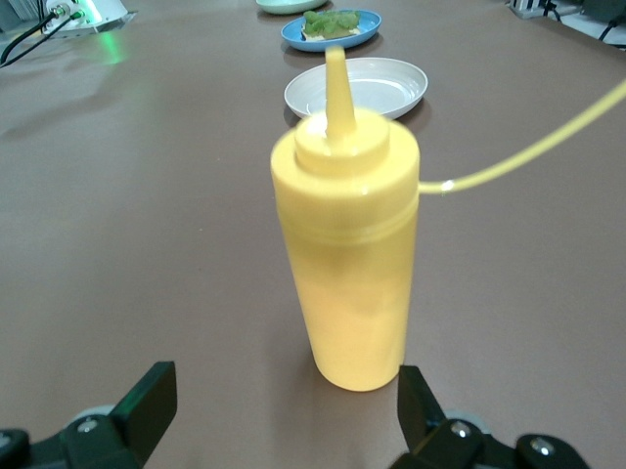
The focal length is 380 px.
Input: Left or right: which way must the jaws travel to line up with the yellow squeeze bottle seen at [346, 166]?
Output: right
